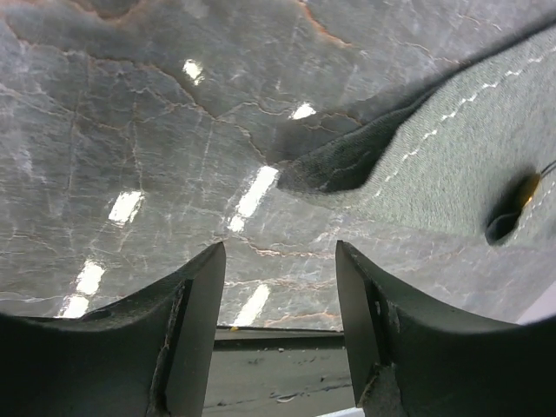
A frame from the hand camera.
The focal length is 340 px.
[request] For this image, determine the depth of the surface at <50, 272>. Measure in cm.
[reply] I'd estimate 15.1 cm.
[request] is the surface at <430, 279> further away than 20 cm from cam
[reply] yep
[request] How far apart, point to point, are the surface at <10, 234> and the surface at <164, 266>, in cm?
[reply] roughly 6.8 cm
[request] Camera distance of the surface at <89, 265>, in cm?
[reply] It's roughly 15.9 cm from the lens.
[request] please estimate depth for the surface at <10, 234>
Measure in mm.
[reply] Its depth is about 135 mm.
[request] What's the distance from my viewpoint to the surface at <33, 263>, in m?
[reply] Maybe 0.146 m.
